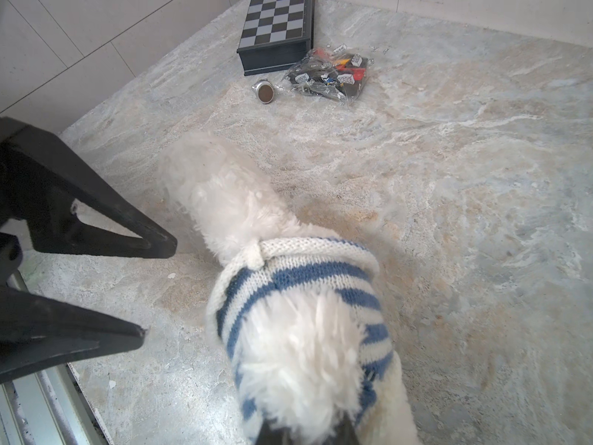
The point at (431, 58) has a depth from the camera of 40 centimeters.
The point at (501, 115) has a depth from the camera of 32 centimeters.
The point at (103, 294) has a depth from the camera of 30 centimeters.
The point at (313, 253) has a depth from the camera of 12 centimeters.
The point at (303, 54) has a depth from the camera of 44 centimeters.
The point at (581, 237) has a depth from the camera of 23 centimeters.
